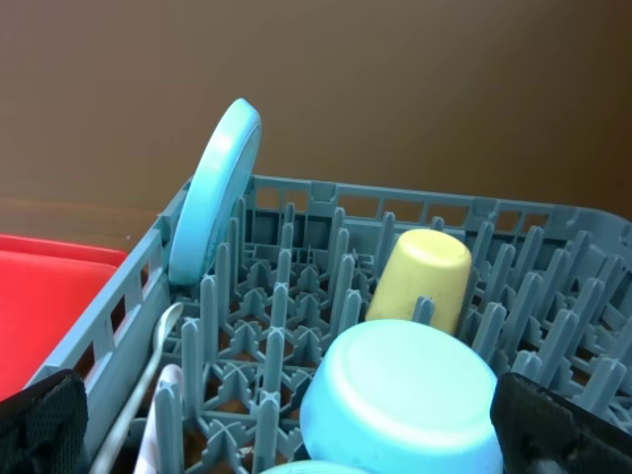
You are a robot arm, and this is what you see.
Operator: What's the 3D distance the spot at pixel (329,133) to the spot at pixel (411,315)?
Robot: ~33.1 centimetres
Operator: Work out which of the spot at pixel (303,54) and the spot at pixel (624,427) is closer to the camera.
Robot: Should be the spot at pixel (624,427).
Operator: Please compute the straight-line distance between the spot at pixel (624,427) and the spot at pixel (50,199).
Robot: It comes to 71.5 centimetres.
Operator: I need to know which of the spot at pixel (321,320) and the spot at pixel (411,315) is farther from the camera.
Robot: That's the spot at pixel (321,320).
Operator: depth check: the spot at pixel (50,199) beyond the spot at pixel (241,406)? Answer yes or no.
Robot: yes
